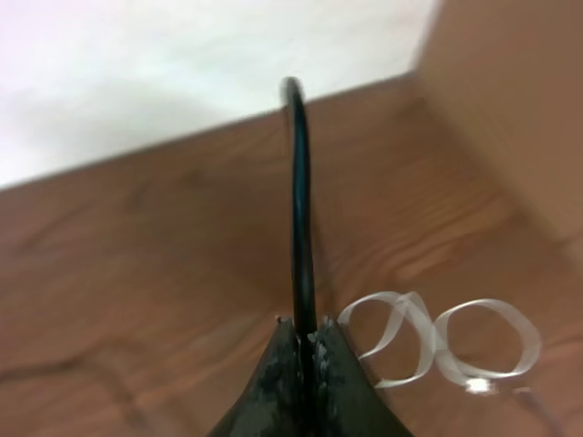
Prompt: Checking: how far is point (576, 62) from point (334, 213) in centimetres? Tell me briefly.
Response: I get 36.6 cm.

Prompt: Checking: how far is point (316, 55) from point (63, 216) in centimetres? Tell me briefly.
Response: I get 42.7 cm.

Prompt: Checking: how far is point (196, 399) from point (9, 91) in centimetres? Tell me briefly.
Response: I get 39.4 cm.

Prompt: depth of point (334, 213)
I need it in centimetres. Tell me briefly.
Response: About 57.9 cm from the camera.

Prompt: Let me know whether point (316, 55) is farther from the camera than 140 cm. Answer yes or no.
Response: No

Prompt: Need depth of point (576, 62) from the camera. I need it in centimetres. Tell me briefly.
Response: Approximately 48.6 cm.

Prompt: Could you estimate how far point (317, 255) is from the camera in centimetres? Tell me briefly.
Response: Roughly 54.0 cm from the viewpoint.

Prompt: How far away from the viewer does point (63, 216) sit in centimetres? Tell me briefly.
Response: I'd estimate 53.1 cm.

